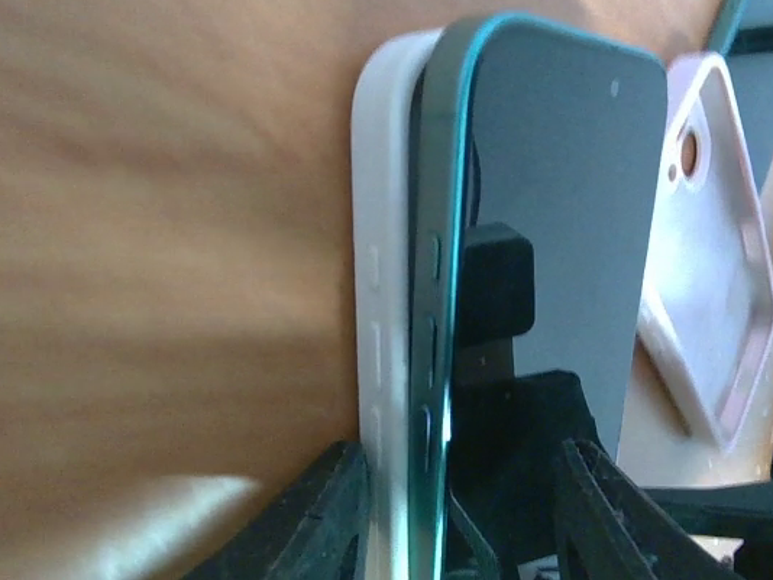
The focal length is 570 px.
**If the teal-edged phone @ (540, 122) stays put, which way does the case @ (708, 311) go to reach it, right or left?**
left

**For the teal-edged phone to reach the case @ (708, 311), which vertical direction in the image does it need to move?**
down

**i need to know: does the case @ (708, 311) go farther from the camera or closer to the camera when it's moved to the teal-edged phone?**
closer

